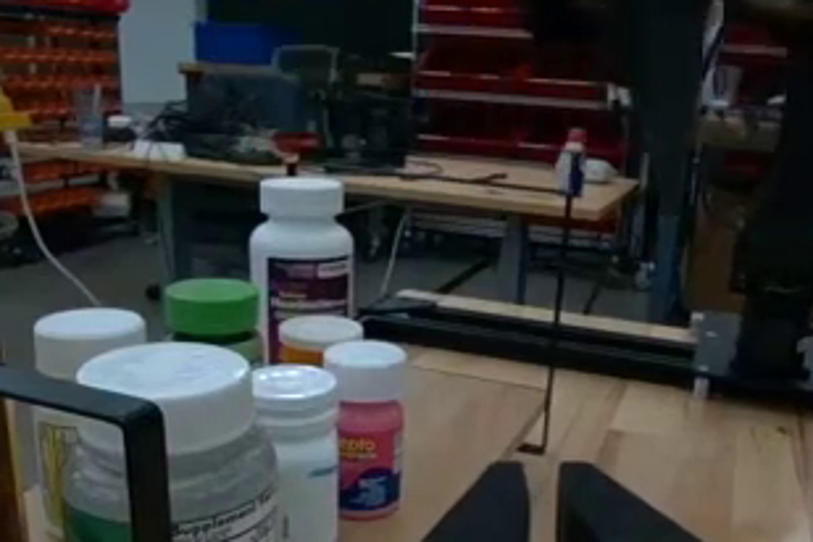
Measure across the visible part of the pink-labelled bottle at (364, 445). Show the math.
Real span ~ 8.7 cm
Endpoints: (364, 343), (364, 519)
Span in the image = 519 - 343 = 176 px
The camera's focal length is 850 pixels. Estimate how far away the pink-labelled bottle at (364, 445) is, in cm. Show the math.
Depth = focal length * real span / span in the image = 850 * 8.7 / 176 = 42.0 cm
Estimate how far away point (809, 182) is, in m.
0.63
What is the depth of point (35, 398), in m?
0.18
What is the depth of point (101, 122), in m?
2.79
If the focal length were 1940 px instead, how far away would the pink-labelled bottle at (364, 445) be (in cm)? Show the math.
Depth = focal length * real span / span in the image = 1940 * 8.7 / 176 = 95.9 cm
